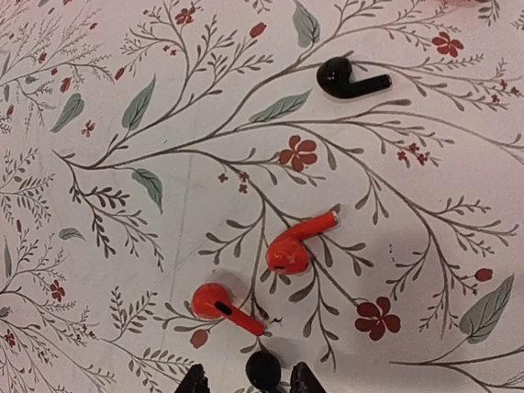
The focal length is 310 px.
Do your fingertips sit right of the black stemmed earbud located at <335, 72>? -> No
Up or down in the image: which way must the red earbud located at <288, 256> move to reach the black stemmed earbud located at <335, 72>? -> Up
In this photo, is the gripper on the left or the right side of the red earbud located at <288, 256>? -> Left
